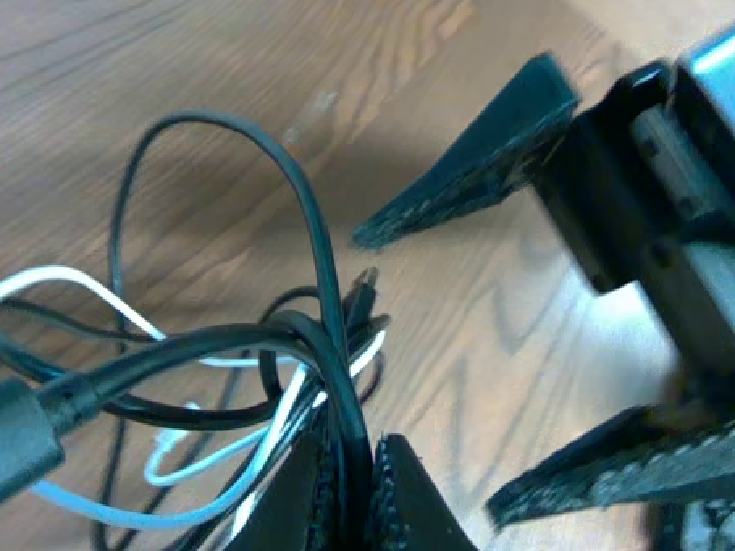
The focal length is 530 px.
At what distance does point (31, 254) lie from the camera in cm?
32.6

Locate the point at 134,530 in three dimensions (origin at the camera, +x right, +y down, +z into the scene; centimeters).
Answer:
(-12.7, 13.9, 28.1)

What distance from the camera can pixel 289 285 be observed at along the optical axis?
1.273ft

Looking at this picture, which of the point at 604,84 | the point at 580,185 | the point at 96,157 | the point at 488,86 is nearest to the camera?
the point at 580,185

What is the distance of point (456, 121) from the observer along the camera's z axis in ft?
1.800

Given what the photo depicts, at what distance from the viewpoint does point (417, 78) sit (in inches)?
21.87

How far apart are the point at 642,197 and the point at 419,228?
0.225 ft

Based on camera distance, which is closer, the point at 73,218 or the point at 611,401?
the point at 73,218

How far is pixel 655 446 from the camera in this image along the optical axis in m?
0.146

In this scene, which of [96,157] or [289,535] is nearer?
[289,535]

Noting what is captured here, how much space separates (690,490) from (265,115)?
407 mm

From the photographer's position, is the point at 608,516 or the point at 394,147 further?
the point at 394,147

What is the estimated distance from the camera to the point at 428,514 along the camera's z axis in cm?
6.5

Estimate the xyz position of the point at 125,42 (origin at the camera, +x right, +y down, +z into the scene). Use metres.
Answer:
(-0.200, -0.192, 0.429)

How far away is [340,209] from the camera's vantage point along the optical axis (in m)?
0.438

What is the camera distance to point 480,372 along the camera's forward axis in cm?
42.0

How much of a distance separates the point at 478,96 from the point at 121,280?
0.425m

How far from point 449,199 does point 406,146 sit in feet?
1.145

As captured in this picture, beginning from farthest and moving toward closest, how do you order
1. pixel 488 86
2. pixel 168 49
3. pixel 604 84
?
pixel 604 84
pixel 488 86
pixel 168 49

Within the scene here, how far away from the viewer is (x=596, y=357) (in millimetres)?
477

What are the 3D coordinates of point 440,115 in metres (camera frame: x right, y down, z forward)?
(0.075, -0.164, 0.542)

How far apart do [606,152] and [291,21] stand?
444mm

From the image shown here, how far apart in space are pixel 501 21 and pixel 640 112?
601 mm
